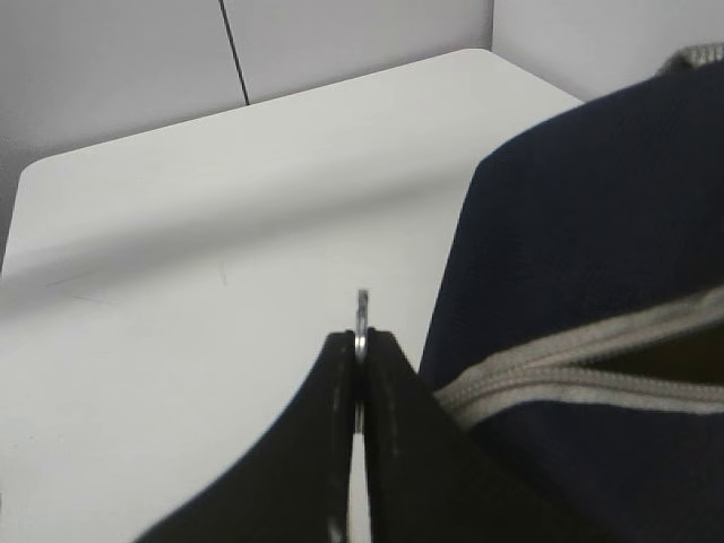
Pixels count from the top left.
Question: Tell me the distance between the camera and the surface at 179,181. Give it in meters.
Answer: 0.599

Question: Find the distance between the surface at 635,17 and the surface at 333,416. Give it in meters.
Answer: 0.598

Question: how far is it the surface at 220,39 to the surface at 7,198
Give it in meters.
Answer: 0.335

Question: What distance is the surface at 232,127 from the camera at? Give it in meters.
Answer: 0.695

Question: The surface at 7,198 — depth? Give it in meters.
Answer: 0.704

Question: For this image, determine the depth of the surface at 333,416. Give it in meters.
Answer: 0.083

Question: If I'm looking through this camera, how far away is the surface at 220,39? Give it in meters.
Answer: 0.691

